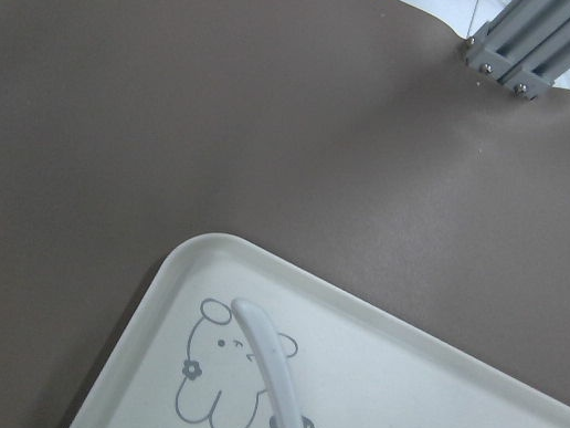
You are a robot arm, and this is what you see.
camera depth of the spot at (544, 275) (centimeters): 36.5
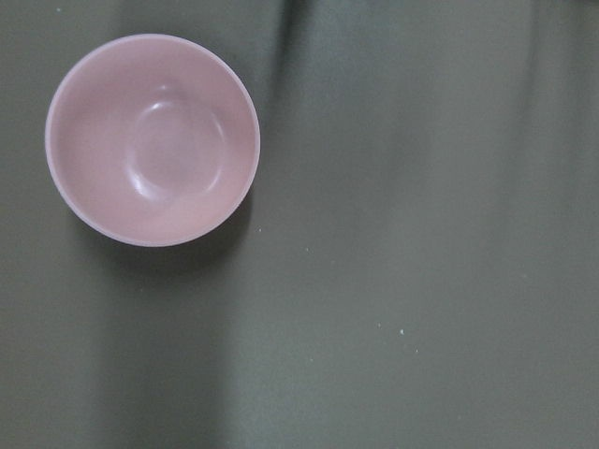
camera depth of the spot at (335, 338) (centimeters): 33.8
